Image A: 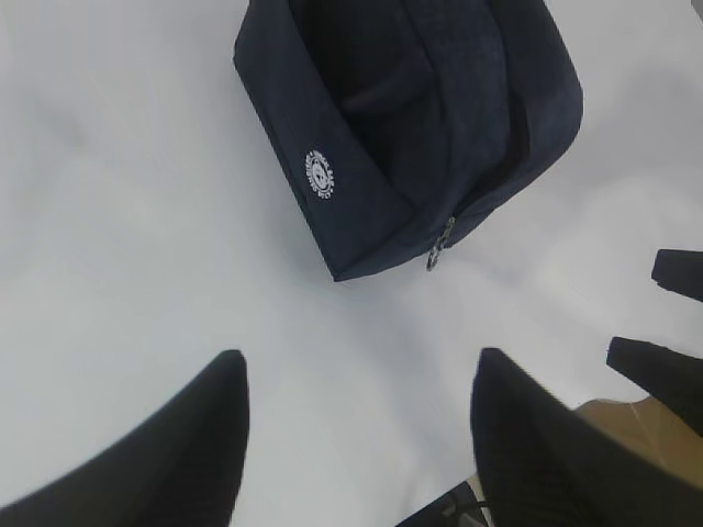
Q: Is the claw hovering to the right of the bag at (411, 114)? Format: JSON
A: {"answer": false}
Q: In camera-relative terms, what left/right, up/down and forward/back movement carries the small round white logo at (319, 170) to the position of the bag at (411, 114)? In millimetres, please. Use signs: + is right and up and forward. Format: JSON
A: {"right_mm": 54, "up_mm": 18, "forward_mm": -81}
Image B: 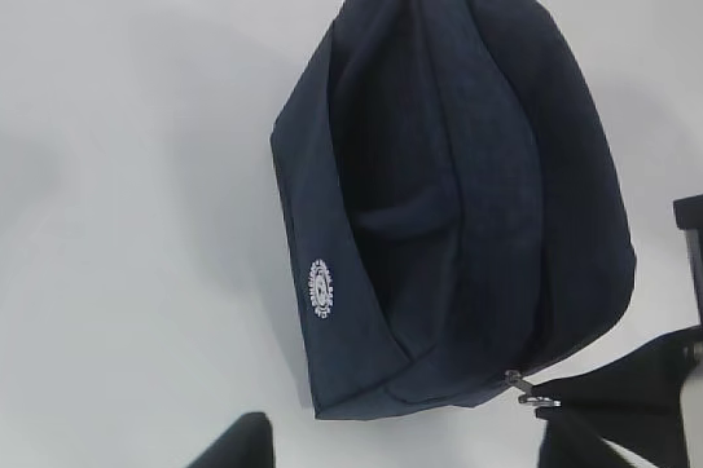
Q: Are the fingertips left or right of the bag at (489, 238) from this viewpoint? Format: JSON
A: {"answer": "left"}
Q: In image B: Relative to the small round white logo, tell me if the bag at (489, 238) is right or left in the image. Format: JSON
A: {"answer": "right"}
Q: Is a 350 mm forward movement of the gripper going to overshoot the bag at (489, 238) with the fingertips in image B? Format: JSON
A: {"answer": true}
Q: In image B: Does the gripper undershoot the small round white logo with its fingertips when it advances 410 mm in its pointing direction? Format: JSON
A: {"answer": false}
